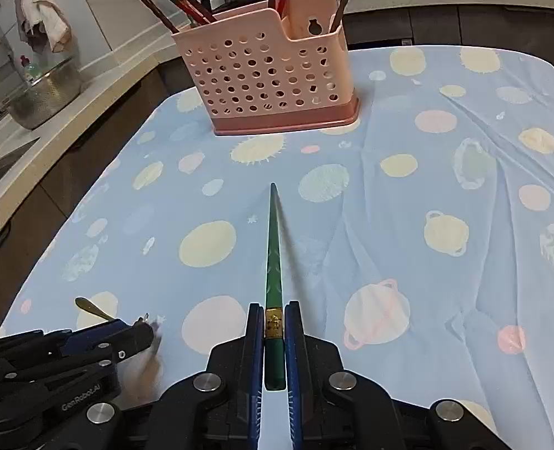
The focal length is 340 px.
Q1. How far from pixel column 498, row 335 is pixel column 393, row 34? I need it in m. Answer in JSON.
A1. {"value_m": 0.742}

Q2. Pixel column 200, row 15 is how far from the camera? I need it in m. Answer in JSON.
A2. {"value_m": 0.309}

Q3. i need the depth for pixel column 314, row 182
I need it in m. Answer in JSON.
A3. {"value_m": 0.305}

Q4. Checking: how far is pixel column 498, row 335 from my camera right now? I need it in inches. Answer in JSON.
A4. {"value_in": 6.4}

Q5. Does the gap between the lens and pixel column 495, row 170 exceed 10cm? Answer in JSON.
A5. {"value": true}

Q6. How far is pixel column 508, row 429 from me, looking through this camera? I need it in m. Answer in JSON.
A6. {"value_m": 0.125}

